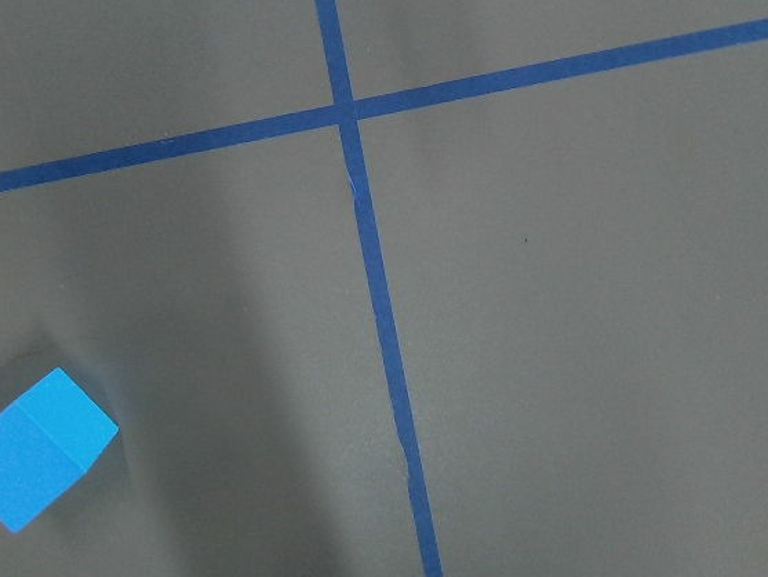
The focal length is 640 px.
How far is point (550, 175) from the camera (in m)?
0.338
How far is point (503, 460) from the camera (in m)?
0.361
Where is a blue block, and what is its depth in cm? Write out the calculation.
Pixel: (46, 439)
Endpoints: (0, 412), (68, 487)
Size in the image = √((68 − 0)² + (487 − 412)²) = 101 px
Real size ≈ 4.8 cm
Distance = focal length × real size ÷ size in the image = 640 × 4.8 ÷ 101 = 30.4 cm
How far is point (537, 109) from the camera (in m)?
0.333
